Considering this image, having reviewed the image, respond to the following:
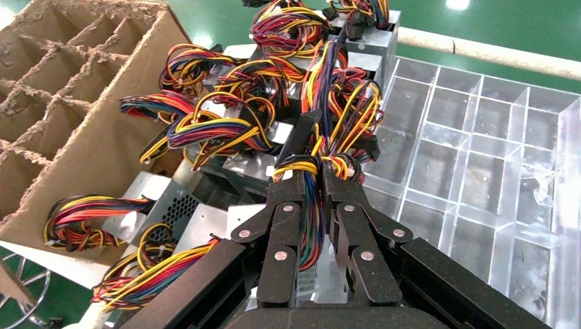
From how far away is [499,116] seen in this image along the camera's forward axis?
53.1 centimetres

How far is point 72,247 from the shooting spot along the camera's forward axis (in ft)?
1.23

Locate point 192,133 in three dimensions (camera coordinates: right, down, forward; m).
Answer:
(-0.095, -0.032, 0.283)

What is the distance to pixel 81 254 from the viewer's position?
400mm

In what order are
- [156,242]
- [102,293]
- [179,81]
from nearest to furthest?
[102,293] → [156,242] → [179,81]

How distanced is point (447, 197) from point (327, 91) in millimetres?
304

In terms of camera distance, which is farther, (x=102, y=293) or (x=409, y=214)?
(x=409, y=214)

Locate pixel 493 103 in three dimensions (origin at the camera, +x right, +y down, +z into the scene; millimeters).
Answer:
(367, -116, 542)

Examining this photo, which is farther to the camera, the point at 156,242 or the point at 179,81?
the point at 179,81

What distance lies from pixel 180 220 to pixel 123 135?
16.3 cm

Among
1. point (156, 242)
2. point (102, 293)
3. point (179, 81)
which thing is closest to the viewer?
point (102, 293)

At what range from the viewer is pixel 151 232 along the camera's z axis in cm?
33.5

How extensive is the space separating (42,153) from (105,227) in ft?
0.58

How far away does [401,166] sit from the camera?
50.9cm

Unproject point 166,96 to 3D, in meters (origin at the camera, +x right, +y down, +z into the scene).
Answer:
(-0.156, -0.087, 0.366)

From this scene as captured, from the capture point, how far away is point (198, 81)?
17.70 inches

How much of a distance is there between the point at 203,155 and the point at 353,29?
0.939ft

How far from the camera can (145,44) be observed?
44.0 centimetres

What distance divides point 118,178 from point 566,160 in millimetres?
688

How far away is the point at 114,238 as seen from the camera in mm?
401

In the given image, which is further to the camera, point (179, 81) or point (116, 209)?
point (179, 81)

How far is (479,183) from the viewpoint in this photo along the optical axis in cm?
48.2

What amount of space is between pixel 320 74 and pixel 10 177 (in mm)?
425
